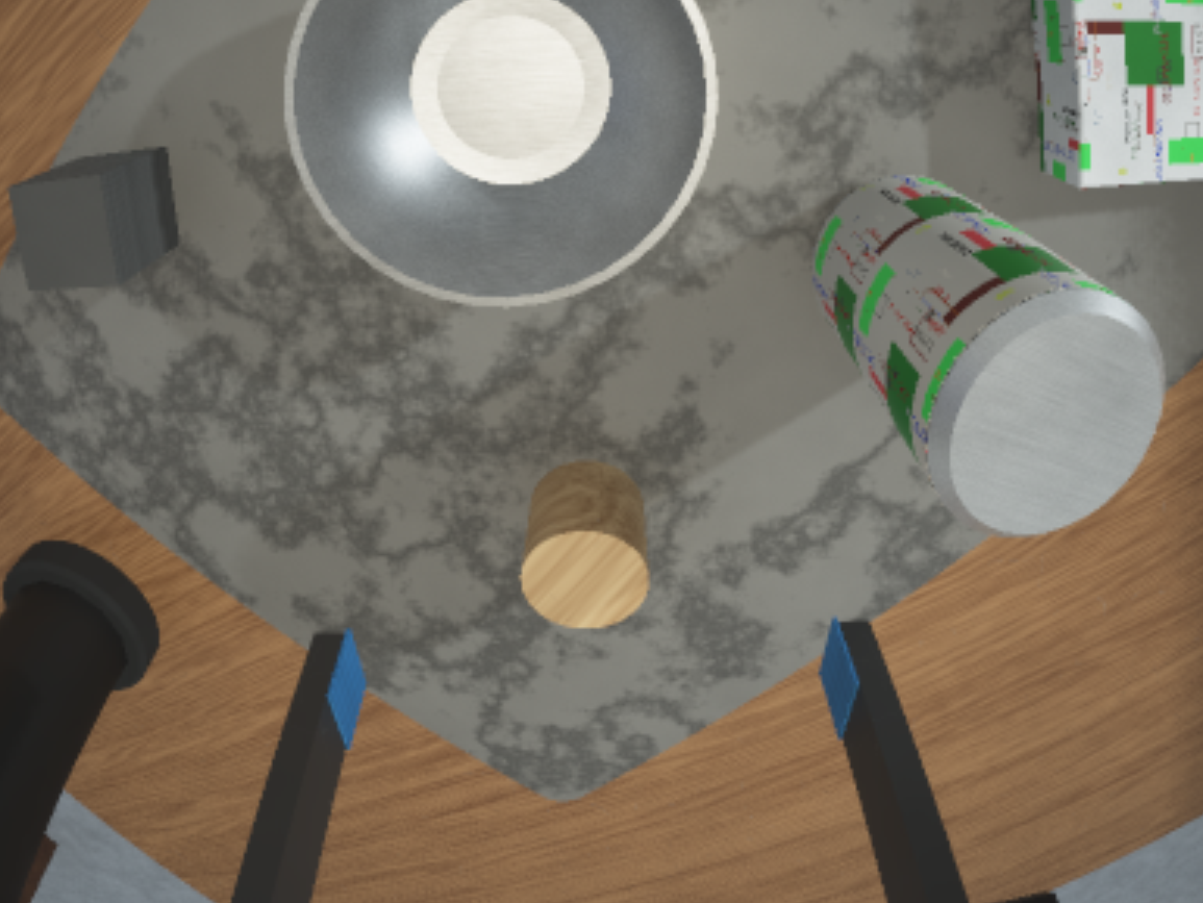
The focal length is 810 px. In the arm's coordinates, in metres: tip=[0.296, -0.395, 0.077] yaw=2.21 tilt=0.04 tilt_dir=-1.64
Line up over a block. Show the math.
Block: at (95, 220)
Where the gripper would land: (597, 344)
Offset right in the image ≈ -0.157 m
Offset up in the image ≈ 0.069 m
Image right, in the arm's axes = (cos(yaw), sin(yaw)) = (cos(2.21), sin(2.21)) = (-0.597, 0.803)
Image up, in the arm's axes = (-sin(yaw), cos(yaw)) = (-0.803, -0.597)
Move = offset right × image right + offset up × image up = -0.157 × (-0.597, 0.803) + 0.069 × (-0.803, -0.597) = (0.038, -0.167) m
Target = tip + move = (0.296, -0.395) + (0.038, -0.167) = (0.334, -0.562) m
Distance to move = √(0.038² + (-0.167)²) = 0.171 m
Already lined up (within 0.02 m)? 0.171 ≥ 0.02, so no
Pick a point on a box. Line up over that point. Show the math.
Box: at (1151, 29)
Where the gripper would land: (597, 344)
Offset right in the image ≈ 0.183 m
Offset up in the image ≈ 0.127 m
Image right, in the arm's axes = (cos(yaw), sin(yaw)) = (cos(2.21), sin(2.21)) = (-0.597, 0.803)
Image up, in the arm's axes = (-sin(yaw), cos(yaw)) = (-0.803, -0.597)
Move = offset right × image right + offset up × image up = 0.183 × (-0.597, 0.803) + 0.127 × (-0.803, -0.597) = (-0.211, 0.071) m
Target = tip + move = (0.296, -0.395) + (-0.211, 0.071) = (0.085, -0.324) m
Distance to move = √((-0.211)² + 0.071²) = 0.223 m
Already lined up (within 0.02 m)? 0.223 ≥ 0.02, so no
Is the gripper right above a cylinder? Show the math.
Cylinder: at (585, 545)
Where the gripper would land: (597, 344)
Offset right in the image ≈ -0.004 m
Offset up in the image ≈ -0.054 m
Image right, in the arm's axes = (cos(yaw), sin(yaw)) = (cos(2.21), sin(2.21)) = (-0.597, 0.803)
Image up, in the arm's axes = (-sin(yaw), cos(yaw)) = (-0.803, -0.597)
Move = offset right × image right + offset up × image up = -0.004 × (-0.597, 0.803) + (-0.054) × (-0.803, -0.597) = (0.046, 0.029) m
Target = tip + move = (0.296, -0.395) + (0.046, 0.029) = (0.342, -0.366) m
Distance to move = √(0.046² + 0.029²) = 0.054 m
Lined up (within 0.02 m)? 0.054 ≥ 0.02, so no
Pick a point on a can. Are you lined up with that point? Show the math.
Can: at (988, 354)
Where the gripper would land: (597, 344)
Offset right in the image ≈ 0.083 m
Offset up in the image ≈ 0.050 m
Image right, in the arm's axes = (cos(yaw), sin(yaw)) = (cos(2.21), sin(2.21)) = (-0.597, 0.803)
Image up, in the arm's axes = (-sin(yaw), cos(yaw)) = (-0.803, -0.597)
Move = offset right × image right + offset up × image up = 0.083 × (-0.597, 0.803) + 0.050 × (-0.803, -0.597) = (-0.090, 0.037) m
Target = tip + move = (0.296, -0.395) + (-0.090, 0.037) = (0.206, -0.358) m
Distance to move = √((-0.090)² + 0.037²) = 0.097 m
Lined up (within 0.02 m)? 0.097 ≥ 0.02, so no
